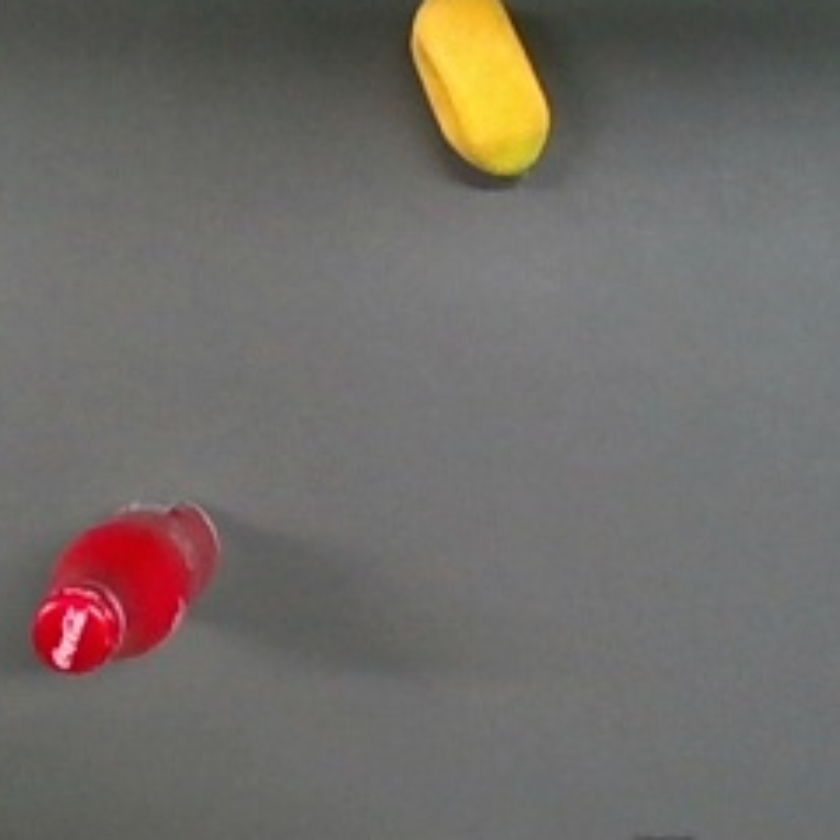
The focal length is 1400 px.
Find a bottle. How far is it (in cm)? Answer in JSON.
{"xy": [124, 589], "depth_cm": 50.1}
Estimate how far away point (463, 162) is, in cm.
61.6
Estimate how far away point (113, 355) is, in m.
0.633
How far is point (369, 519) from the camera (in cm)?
62.8
